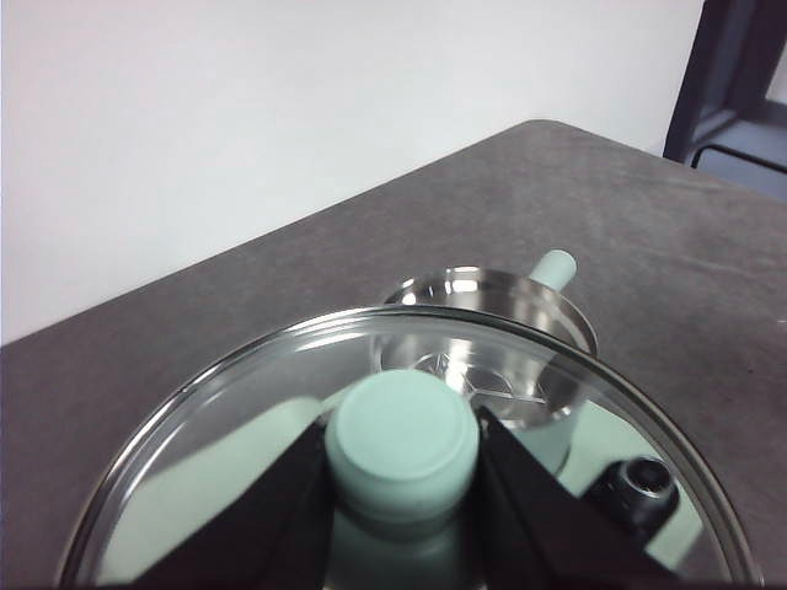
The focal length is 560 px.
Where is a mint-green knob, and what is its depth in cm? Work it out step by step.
Pixel: (402, 433)
Opposite edges: (402, 370), (402, 523)
Size in the image = 523 - 370 = 153 px
Actual size ~ 3.0 cm
Depth = focal length * actual size / size in the image = 560 * 3.0 / 153 = 11.0 cm
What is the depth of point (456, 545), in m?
0.111
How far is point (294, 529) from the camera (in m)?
0.080
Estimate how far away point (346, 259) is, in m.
0.683
